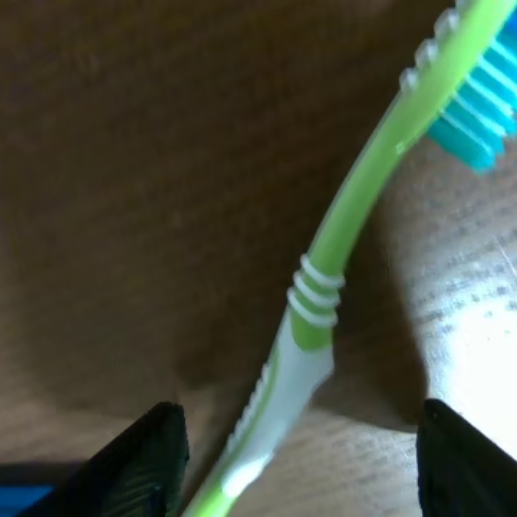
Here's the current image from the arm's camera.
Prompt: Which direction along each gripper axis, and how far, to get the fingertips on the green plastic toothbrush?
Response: Right: 3.0 cm, up: 7.0 cm and forward: 0.1 cm

